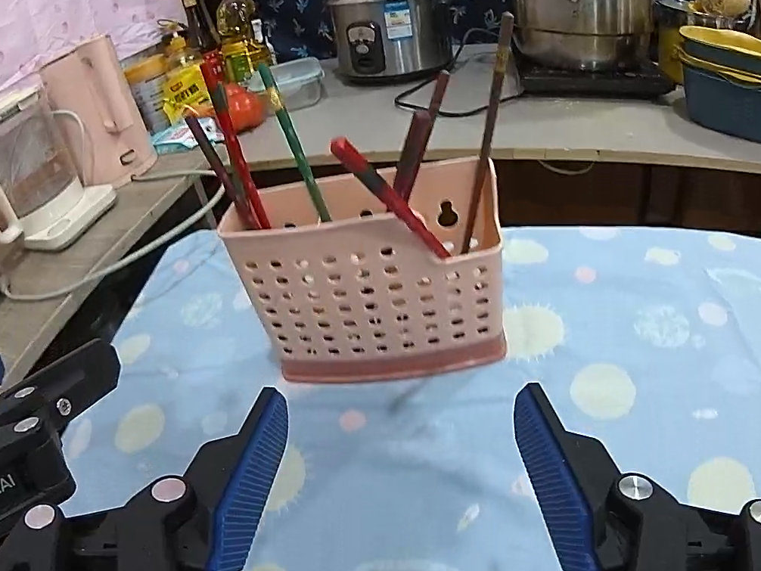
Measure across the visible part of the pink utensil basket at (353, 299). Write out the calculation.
Physical size ≈ 17.9 cm
Opposite edges: (244, 286), (500, 266)
Size in pixels = sqrt((500 - 244)^2 + (286 - 266)^2) = 257 px
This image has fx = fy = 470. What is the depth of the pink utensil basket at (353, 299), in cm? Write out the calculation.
Distance = focal length * physical size / size in pixels = 470 * 17.9 / 257 = 32.7 cm
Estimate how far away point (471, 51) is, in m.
1.06
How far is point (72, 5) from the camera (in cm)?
68.4
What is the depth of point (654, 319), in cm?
36.3
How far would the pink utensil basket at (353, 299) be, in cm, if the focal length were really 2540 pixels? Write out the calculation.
Distance = focal length * physical size / size in pixels = 2540 * 17.9 / 257 = 176.9 cm
